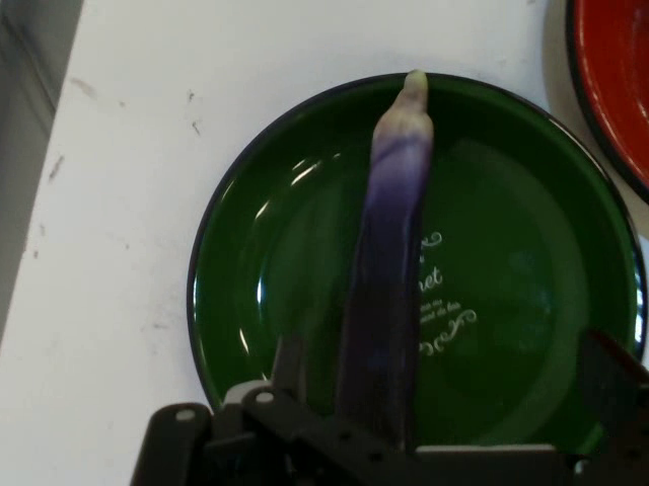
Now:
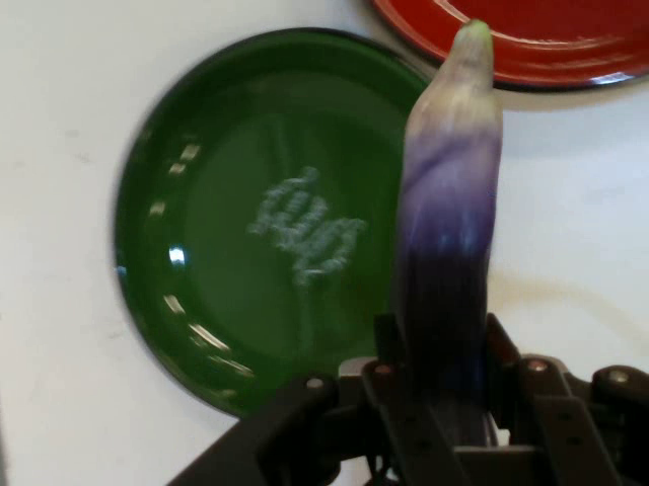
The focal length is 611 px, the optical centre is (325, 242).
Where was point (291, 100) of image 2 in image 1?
[450, 154]
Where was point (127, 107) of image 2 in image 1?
[265, 95]
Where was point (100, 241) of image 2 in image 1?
[182, 222]
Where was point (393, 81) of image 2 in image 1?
[582, 179]
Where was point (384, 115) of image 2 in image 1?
[550, 209]
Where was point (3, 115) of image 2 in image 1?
[128, 53]
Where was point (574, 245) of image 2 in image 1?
out of view
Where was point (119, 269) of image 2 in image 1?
[199, 264]
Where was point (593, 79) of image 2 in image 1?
out of view
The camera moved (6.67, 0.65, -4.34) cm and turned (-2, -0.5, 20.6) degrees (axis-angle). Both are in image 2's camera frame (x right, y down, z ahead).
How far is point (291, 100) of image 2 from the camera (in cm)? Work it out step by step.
Same point in image 1: (450, 154)
Lens distortion: small
Without the rotation = (450, 154) rotated by (2, 0.5, -20.6) degrees = (413, 93)
Parallax in x = 413 - 291 = 122 px
Pixels from centre = 413 - 325 = 88 px
Depth = (focal length * move right - pixels from centre * move ahead) / parallax = (611 * 6.67 - 88 * (-4.34)) / 122 = (4075.37 - (-381.92)) / 122 = 4457.29 / 122 = 36.5 cm
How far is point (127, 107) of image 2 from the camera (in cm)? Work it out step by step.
Same point in image 1: (265, 95)
Lens distortion: small
Without the rotation = (265, 95) rotated by (2, 0.5, -20.6) degrees = (218, 103)
Parallax in x = 218 - 127 = 91 px
Pixels from centre = 218 - 325 = -107 px
Depth = (focal length * move right - pixels from centre * move ahead) / parallax = (611 * 6.67 - (-107) * (-4.34)) / 91 = (4075.37 - 464.38) / 91 = 3610.99 / 91 = 39.7 cm
